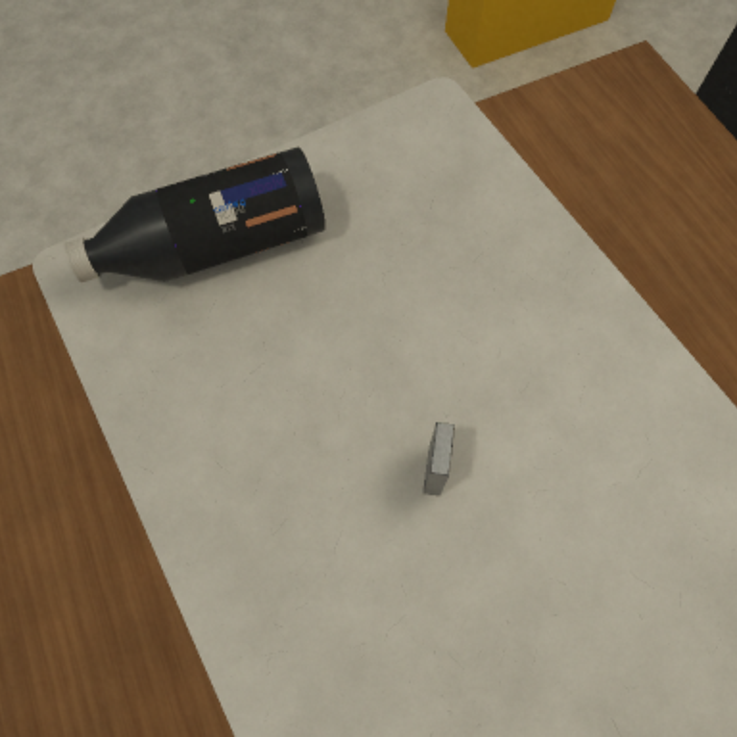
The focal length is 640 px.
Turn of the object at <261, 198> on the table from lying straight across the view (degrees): 21 deg
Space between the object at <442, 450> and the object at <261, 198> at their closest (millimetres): 180mm
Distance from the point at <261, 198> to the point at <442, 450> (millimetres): 218mm
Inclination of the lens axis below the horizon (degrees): 66 deg
